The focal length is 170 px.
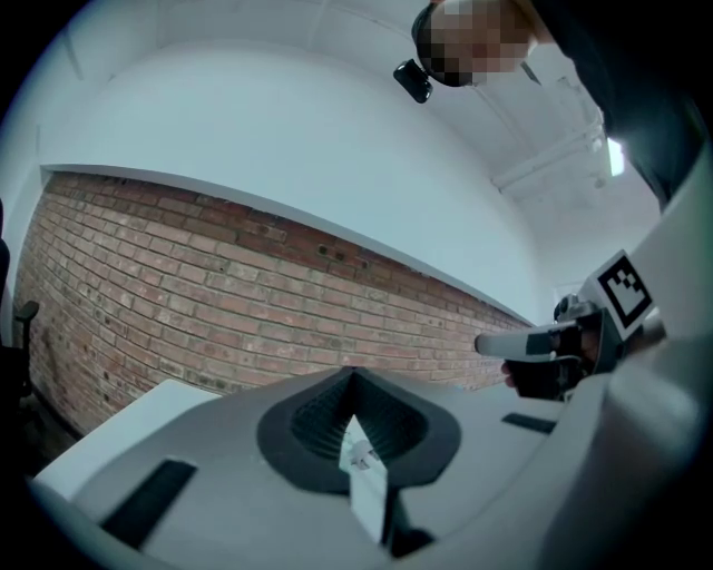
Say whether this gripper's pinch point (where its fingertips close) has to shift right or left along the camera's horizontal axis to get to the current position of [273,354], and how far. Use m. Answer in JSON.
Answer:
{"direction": "left", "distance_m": 0.288}

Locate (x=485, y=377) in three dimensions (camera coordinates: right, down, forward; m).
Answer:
(1.055, 0.757, 1.035)

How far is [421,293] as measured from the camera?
841 millimetres

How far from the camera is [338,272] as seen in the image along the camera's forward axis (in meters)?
0.677

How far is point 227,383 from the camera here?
455 mm

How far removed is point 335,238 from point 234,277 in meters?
0.419

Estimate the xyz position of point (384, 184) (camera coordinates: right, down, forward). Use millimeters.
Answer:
(137, -428, 657)

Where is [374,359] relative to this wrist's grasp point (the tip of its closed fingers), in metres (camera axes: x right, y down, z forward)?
(0.086, 0.274, 0.578)

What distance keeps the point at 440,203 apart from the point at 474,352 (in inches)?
39.98

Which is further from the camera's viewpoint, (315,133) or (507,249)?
(507,249)

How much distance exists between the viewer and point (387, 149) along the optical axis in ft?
2.311

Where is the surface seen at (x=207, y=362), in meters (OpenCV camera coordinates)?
(-0.499, 0.272, 0.440)

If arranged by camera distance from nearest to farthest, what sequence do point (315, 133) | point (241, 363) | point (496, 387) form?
point (241, 363) → point (315, 133) → point (496, 387)

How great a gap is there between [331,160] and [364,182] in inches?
6.18

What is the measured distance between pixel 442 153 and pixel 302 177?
1.083 metres

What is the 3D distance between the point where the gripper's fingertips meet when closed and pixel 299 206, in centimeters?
52.7

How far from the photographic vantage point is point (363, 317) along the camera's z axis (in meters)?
0.695

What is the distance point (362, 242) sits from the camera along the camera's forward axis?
2.088 feet

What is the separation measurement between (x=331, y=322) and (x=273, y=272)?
28.7 centimetres

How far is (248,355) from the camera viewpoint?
503mm

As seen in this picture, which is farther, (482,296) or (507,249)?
(507,249)

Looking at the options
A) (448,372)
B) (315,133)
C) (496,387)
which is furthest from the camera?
(496,387)

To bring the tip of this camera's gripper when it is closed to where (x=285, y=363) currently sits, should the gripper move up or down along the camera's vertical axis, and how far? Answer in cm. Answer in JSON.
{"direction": "down", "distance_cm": 23.4}

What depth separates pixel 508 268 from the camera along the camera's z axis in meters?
1.102

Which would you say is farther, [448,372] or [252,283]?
[448,372]

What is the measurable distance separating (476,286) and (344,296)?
751 millimetres

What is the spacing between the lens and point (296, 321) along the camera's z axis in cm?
58.8
